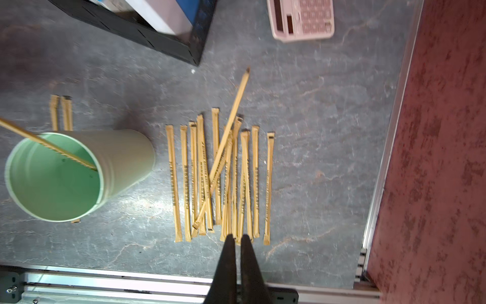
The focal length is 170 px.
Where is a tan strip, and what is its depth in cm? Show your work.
Location: (169, 128)
Edge pixels: (169, 125), (178, 241)
Size in the image = √((178 - 169)² + (241 - 125)²) = 116 px
Real size ≈ 24.2 cm
Depth = focal length · real size / size in the image = 170 · 24.2 / 116 = 35.5 cm
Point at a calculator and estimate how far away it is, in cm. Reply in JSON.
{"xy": [301, 19], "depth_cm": 33.3}
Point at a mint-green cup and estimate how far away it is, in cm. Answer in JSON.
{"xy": [56, 189], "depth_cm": 24.1}
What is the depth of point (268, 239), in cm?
39.8
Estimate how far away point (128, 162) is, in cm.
26.3
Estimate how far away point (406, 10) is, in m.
0.372
